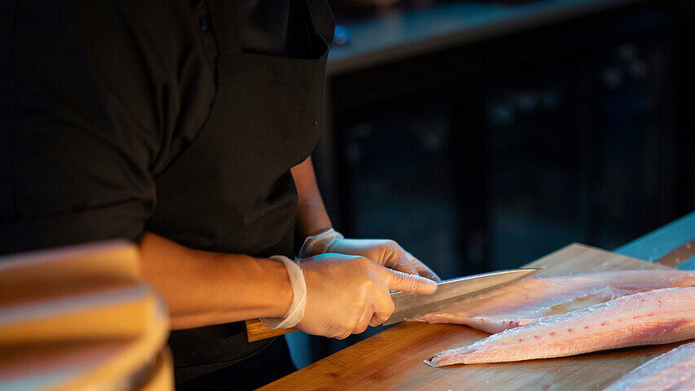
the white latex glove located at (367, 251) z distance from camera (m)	1.675
